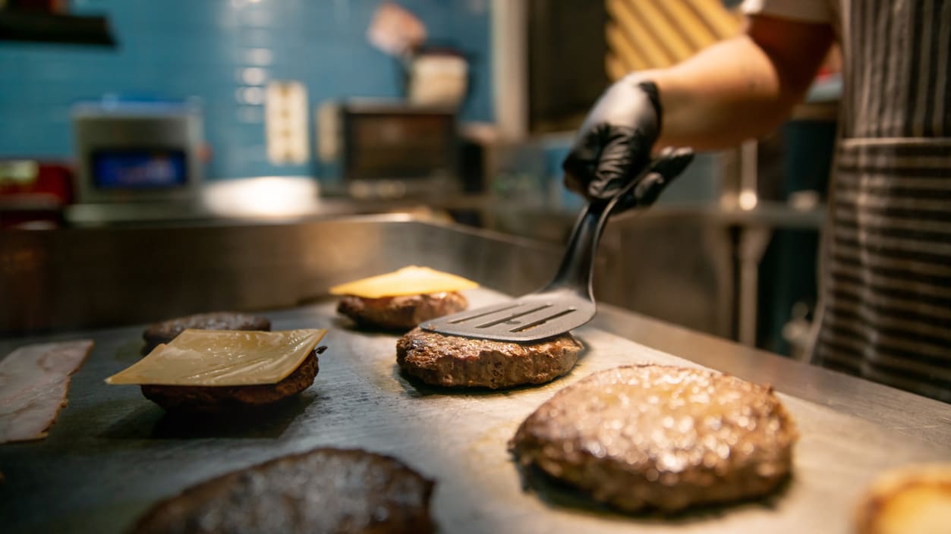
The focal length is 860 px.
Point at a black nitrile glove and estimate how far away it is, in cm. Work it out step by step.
Pixel: (615, 139)
Endpoints: (581, 194), (649, 82)
Size in the image = √((649 − 581)² + (194 − 82)²) = 131 px
Actual size ≈ 9.2 cm
Distance from the camera = focal length × actual size / size in the image = 860 × 9.2 / 131 = 60.4 cm
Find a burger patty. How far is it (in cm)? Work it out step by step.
Pixel: (661, 439)
Endpoints: (515, 436), (795, 439)
Size in the image = √((795 − 515)² + (439 − 436)²) = 280 px
Actual size ≈ 11.8 cm
Distance from the camera = focal length × actual size / size in the image = 860 × 11.8 / 280 = 36.2 cm
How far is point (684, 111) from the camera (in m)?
0.650
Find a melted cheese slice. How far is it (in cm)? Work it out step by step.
Pixel: (222, 357)
Endpoints: (105, 380), (322, 337)
Size in the image = √((322 − 105)² + (380 − 337)²) = 221 px
Actual size ≈ 11.5 cm
Distance from the camera = focal length × actual size / size in the image = 860 × 11.5 / 221 = 44.8 cm
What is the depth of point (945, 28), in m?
0.564
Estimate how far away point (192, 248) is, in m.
0.681
